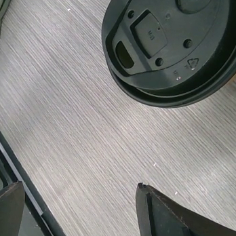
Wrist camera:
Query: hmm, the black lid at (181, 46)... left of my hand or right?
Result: I'm going with right.
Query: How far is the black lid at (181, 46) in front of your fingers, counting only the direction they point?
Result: About 2.0 inches along the axis.
